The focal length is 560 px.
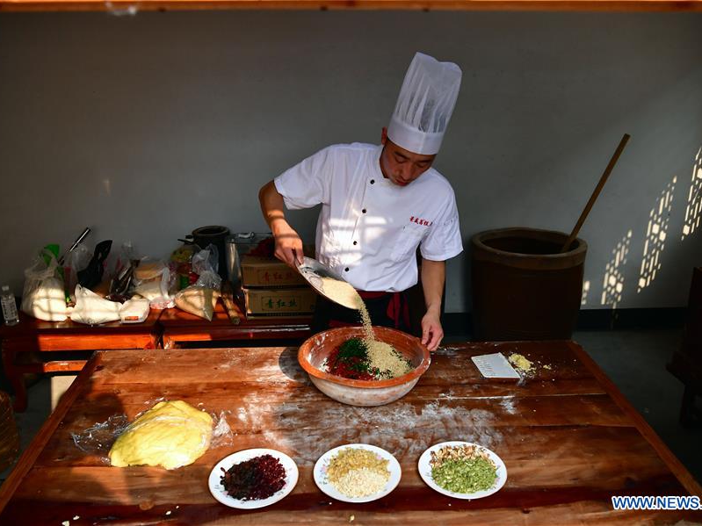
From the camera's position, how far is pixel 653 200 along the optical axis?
4.55 m

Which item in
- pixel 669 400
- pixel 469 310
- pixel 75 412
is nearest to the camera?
pixel 75 412

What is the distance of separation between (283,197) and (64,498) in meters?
1.62

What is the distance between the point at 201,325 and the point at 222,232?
758 millimetres

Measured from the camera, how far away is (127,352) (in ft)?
8.25

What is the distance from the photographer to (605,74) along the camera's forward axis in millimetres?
4232

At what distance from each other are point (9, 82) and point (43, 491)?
335 centimetres

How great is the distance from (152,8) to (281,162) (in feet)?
8.74

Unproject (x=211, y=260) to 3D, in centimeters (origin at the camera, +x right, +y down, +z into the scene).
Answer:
(-103, -2, 411)

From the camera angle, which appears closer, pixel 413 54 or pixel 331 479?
pixel 331 479

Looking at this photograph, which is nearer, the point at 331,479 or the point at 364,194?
the point at 331,479

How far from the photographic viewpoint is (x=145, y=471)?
178cm

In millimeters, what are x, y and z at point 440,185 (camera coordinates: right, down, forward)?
(444, -383, 2749)

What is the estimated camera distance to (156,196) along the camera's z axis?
4.28 metres

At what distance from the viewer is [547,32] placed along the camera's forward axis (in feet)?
13.4

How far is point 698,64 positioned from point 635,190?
102cm

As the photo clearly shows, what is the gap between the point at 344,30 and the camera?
399 cm

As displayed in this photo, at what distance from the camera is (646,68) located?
13.9 feet

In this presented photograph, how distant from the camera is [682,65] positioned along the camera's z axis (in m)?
4.24

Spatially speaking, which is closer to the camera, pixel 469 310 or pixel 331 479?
pixel 331 479

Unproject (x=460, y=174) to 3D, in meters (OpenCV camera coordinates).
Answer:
(0.87, -0.70, 4.37)

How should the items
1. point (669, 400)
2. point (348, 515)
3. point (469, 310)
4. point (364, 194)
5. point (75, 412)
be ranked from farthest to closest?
point (469, 310) > point (669, 400) > point (364, 194) > point (75, 412) > point (348, 515)

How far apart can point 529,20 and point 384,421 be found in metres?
3.31
